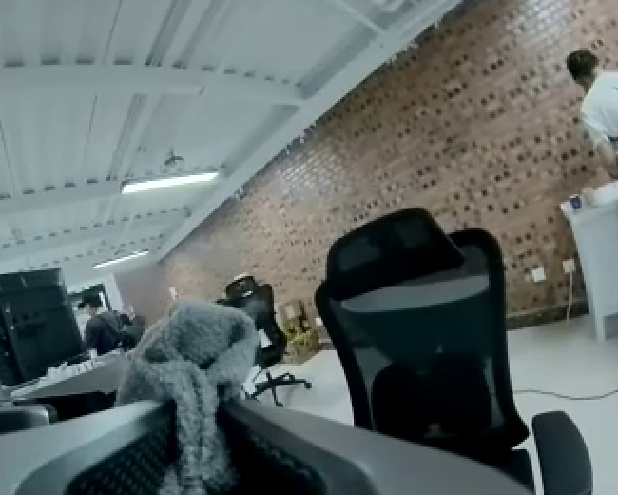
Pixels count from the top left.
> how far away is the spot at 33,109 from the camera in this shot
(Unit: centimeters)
approximately 132.2 centimeters
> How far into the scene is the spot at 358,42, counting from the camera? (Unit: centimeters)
approximately 255.9 centimeters
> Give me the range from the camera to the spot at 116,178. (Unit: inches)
approximately 110.5 inches
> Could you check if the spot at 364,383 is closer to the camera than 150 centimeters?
yes
